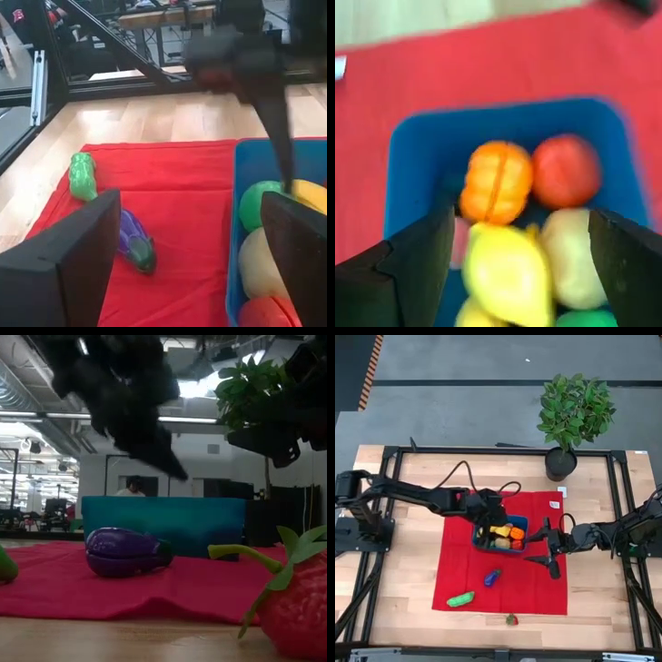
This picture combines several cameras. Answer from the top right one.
Q1. How far ahead of the fingertips is the yellow plastic toy lemon at (507, 267), measured along the gripper's pointing direction, in m? A rough figure will do. Digits only.
A1. 0.02

Q2. Vertically, in the gripper's view, how far is the yellow plastic toy lemon at (507, 267) from the jaws' center line, in m? A rough figure will do. Digits only. Positive means up.
A2. -0.04

